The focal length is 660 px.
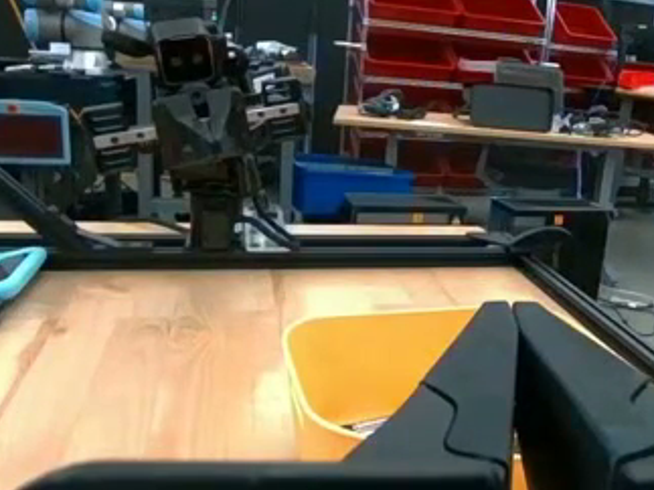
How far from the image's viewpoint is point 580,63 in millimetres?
3643

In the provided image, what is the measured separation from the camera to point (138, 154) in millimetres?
603

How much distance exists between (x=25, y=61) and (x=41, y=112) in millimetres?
344

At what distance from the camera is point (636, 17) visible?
4.68m

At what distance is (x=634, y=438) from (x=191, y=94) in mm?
568

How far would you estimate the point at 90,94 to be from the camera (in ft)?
8.42

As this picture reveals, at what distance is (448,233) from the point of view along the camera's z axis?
0.87 meters

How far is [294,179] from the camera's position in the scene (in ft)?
9.22

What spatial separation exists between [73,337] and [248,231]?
255mm

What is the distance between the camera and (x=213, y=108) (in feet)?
1.91

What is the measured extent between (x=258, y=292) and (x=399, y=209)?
5.582 feet

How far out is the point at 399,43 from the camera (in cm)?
343.8

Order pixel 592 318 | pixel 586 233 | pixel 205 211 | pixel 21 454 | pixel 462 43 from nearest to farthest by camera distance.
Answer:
pixel 21 454 → pixel 592 318 → pixel 205 211 → pixel 586 233 → pixel 462 43

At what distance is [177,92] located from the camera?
1.979 ft

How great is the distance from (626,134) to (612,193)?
0.34m

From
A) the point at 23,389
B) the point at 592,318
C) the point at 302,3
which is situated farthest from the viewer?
the point at 302,3

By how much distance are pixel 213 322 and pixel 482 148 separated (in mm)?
3114

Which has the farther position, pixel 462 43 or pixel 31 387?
pixel 462 43

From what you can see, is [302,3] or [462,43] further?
[302,3]

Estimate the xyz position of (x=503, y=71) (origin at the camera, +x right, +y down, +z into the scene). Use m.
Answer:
(0.847, -0.835, 3.031)

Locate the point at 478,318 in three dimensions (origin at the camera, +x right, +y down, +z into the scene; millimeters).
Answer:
(23, 11, 97)

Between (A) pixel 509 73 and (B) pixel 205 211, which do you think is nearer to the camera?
(B) pixel 205 211

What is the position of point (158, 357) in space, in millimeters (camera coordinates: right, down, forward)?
(-130, 89, 557)
